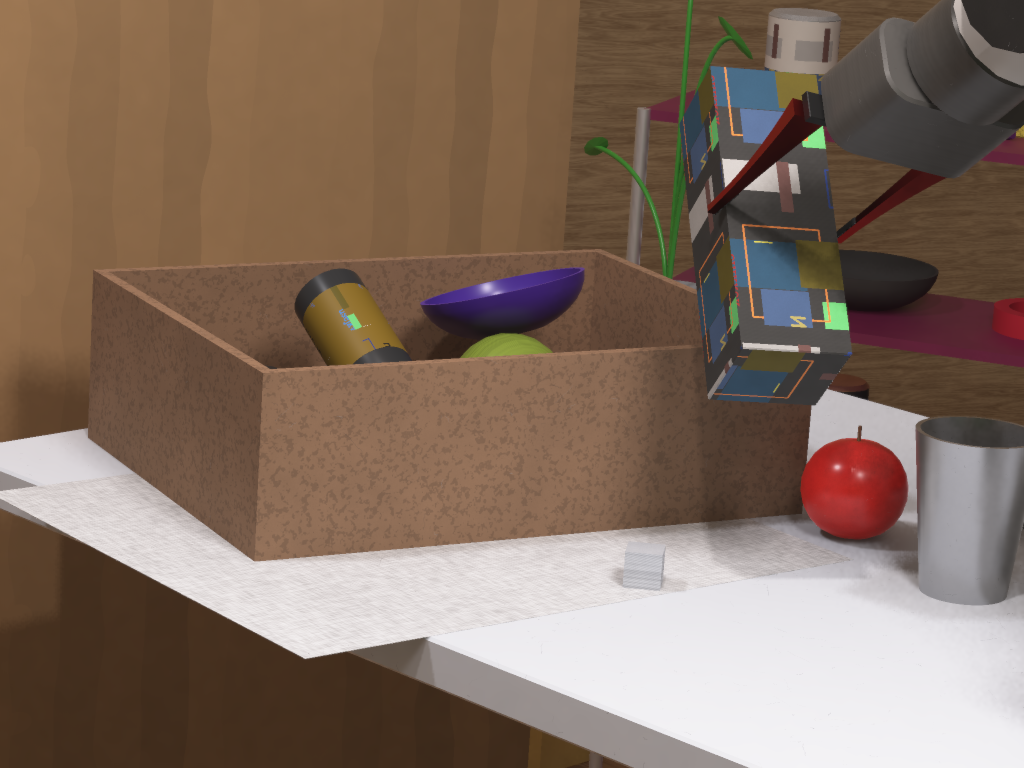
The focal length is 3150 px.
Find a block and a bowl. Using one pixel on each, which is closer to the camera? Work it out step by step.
Block: at (644, 566), depth ≈ 193.7 cm
Bowl: at (508, 307), depth ≈ 216.7 cm
Compare the depths: 193.7 < 216.7
Closer: block
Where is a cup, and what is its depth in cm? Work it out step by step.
Location: (968, 507)
Edge pixels: (969, 416), (969, 604)
Size in pixels = 604 - 416 = 188 px
Actual size ≈ 12.2 cm
Distance from the camera = focal length * actual size / size in pixels = 3150 * 12.2 / 188 = 204.4 cm
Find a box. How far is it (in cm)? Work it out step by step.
Location: (763, 245)
Edge pixels: (747, 69), (782, 403)
Size in pixels = sqrt((782 - 747)^2 + (403 - 69)^2) = 336 px
Actual size ≈ 21.0 cm
Distance from the camera = focal length * actual size / size in pixels = 3150 * 21.0 / 336 = 196.9 cm
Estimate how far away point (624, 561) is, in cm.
193.7
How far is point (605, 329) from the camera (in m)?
2.340
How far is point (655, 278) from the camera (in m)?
2.270
